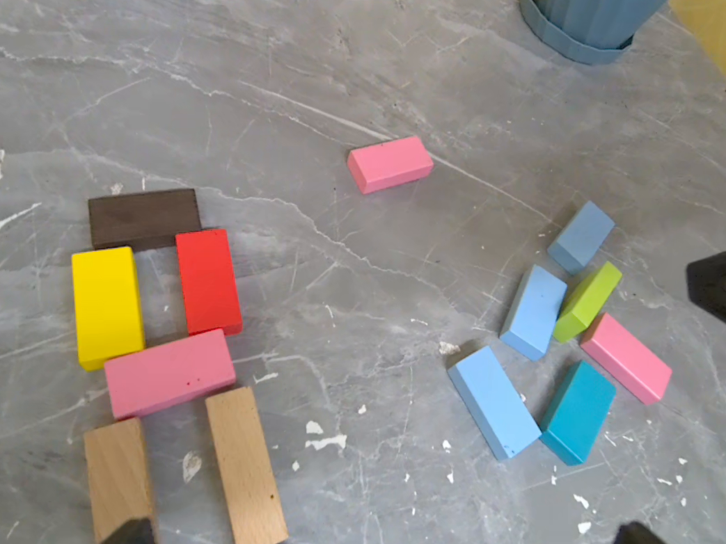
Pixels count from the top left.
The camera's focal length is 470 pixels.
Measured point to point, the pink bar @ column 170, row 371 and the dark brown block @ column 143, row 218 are 9.1cm apart.
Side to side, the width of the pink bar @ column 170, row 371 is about 3.1cm.
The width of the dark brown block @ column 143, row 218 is 3.4cm.
